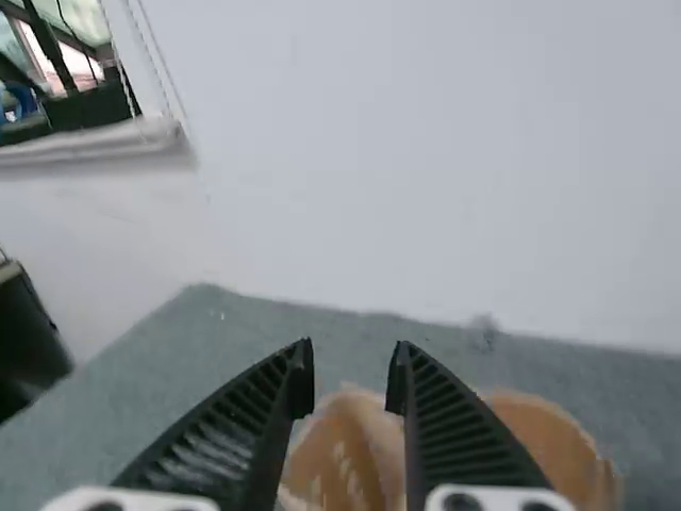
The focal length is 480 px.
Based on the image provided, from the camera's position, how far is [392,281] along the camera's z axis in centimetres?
56.5

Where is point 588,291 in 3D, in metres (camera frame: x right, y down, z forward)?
(0.224, 0.033, 0.454)

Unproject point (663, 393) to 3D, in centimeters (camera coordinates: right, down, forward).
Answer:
(25.9, 11.4, 39.9)

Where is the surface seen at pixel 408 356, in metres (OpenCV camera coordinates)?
(0.014, 0.025, 0.118)

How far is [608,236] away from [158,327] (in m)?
0.580

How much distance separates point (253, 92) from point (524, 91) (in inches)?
10.94

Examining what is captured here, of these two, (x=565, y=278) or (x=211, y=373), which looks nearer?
(x=565, y=278)

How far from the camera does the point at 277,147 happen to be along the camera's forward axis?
0.540 m

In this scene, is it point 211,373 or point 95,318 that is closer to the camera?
point 211,373

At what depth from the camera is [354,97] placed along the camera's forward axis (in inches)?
18.21

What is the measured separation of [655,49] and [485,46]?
0.390 feet

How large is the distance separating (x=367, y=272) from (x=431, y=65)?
0.249 m

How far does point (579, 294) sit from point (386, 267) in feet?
0.666

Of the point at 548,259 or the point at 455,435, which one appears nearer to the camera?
the point at 455,435

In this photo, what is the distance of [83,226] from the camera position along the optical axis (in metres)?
0.831

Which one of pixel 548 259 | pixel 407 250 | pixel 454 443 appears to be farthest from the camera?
pixel 407 250

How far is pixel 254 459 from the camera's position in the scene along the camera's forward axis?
84 millimetres

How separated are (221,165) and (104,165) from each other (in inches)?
9.24

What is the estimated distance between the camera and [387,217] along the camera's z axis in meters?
0.520

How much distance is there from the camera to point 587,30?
1.136ft

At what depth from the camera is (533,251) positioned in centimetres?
46.0

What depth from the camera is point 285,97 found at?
19.68 inches

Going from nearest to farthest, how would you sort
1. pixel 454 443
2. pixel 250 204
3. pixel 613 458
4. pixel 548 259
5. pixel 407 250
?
pixel 454 443 → pixel 613 458 → pixel 548 259 → pixel 407 250 → pixel 250 204
